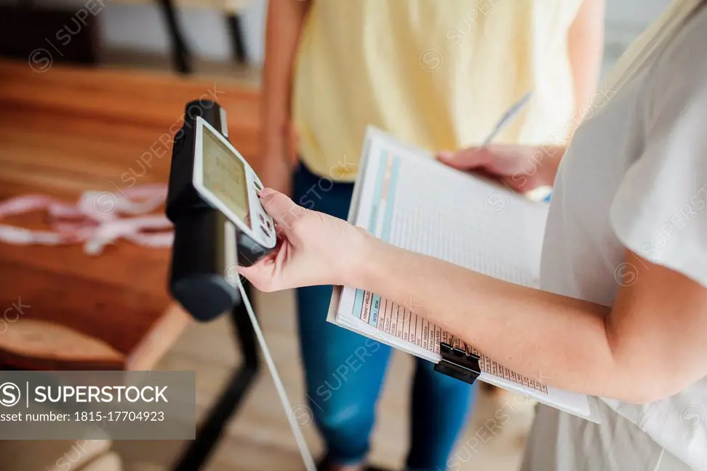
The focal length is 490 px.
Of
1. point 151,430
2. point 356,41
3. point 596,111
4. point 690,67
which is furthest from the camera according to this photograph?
point 151,430

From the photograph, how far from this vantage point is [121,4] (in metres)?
2.06

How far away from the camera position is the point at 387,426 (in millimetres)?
1238

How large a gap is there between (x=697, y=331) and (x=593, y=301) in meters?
0.12

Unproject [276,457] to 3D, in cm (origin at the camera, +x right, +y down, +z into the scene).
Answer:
(-18, 53, 117)

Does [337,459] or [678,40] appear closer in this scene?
[678,40]

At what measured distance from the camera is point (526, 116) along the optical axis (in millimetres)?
669

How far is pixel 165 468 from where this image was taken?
1.15m

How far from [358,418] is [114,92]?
0.94 m

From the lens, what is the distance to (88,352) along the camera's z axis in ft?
2.16

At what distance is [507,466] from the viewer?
1172 mm

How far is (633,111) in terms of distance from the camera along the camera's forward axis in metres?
0.36

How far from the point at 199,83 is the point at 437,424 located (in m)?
1.00

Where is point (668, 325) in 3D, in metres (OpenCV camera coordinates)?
(0.21, 0.06, 0.32)

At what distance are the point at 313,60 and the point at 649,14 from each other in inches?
42.8

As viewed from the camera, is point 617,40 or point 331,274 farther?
point 617,40

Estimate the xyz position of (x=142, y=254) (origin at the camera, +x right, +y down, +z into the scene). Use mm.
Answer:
(-359, 32, 842)

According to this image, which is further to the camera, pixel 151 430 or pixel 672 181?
pixel 151 430

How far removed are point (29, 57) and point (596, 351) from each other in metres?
1.60

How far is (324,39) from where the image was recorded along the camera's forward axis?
704 millimetres

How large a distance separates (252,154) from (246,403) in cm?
67

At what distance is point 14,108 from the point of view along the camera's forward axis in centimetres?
117

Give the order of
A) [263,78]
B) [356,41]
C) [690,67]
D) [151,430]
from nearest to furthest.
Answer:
[690,67]
[356,41]
[263,78]
[151,430]
